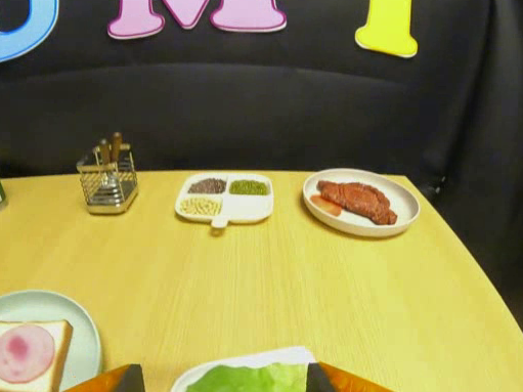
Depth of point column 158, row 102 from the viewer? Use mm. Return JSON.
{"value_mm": 657}
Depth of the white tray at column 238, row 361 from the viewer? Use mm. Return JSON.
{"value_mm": 269}
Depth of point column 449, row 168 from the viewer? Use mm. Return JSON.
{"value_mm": 808}
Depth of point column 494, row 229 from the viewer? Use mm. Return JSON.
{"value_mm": 711}
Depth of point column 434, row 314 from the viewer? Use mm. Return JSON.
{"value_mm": 332}
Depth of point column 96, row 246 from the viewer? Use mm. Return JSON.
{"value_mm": 436}
